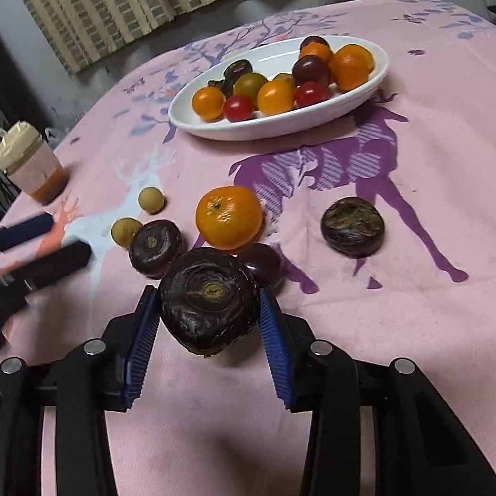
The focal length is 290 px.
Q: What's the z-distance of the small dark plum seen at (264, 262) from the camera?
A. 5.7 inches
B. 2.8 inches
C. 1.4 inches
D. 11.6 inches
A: A. 5.7 inches
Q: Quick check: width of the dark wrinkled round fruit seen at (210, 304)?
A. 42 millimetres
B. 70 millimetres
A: A. 42 millimetres
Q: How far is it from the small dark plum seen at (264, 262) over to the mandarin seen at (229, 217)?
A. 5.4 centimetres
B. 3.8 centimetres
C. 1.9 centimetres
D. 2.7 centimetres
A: B. 3.8 centimetres
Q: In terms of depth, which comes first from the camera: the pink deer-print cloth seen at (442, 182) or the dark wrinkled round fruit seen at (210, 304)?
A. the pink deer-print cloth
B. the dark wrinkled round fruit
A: B. the dark wrinkled round fruit
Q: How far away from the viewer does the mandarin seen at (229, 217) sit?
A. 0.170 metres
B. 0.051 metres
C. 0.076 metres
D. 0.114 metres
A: A. 0.170 metres
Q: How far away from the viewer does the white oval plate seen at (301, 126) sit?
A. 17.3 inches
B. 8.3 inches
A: B. 8.3 inches
